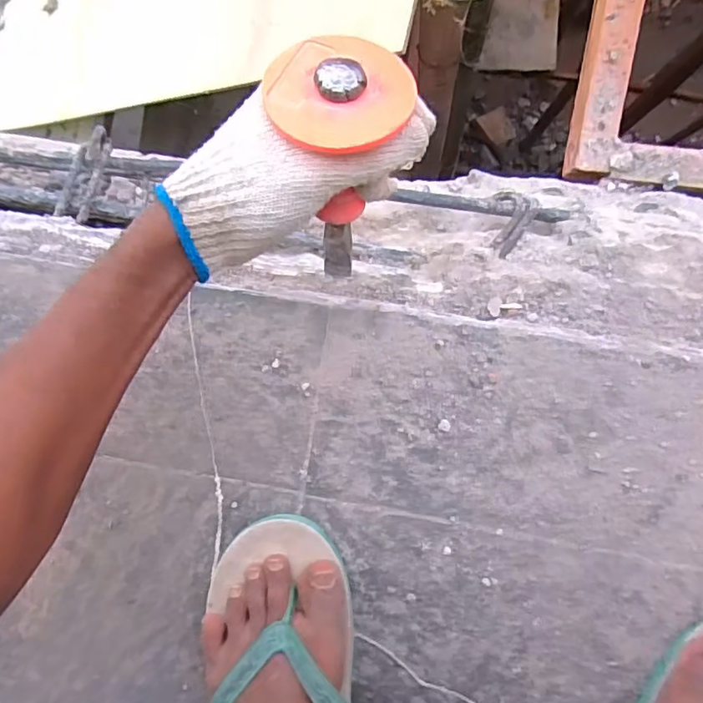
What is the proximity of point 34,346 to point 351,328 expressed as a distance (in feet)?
0.711

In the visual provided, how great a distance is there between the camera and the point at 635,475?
0.415m

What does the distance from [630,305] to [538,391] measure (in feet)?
0.305

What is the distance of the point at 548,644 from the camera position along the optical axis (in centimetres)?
42.8

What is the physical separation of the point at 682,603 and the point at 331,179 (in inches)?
15.30

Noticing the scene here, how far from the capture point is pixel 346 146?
28.3 centimetres

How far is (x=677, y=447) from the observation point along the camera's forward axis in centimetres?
41.0

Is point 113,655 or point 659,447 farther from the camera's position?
point 113,655

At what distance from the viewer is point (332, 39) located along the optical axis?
30.8 centimetres

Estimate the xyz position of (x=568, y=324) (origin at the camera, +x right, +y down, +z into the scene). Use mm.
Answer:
(160, -20, 423)

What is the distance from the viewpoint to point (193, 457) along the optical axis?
1.471 feet

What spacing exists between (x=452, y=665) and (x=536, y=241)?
33.0cm

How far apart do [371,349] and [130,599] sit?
279 millimetres

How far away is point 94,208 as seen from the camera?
501mm

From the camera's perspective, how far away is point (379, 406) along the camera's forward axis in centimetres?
43.0

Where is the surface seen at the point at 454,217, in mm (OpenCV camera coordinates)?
(94, -123, 524)

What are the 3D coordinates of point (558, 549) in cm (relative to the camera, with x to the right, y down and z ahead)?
(15.3, 14.6, 42.3)

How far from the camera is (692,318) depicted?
16.32 inches

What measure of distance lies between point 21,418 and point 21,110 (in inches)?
52.33
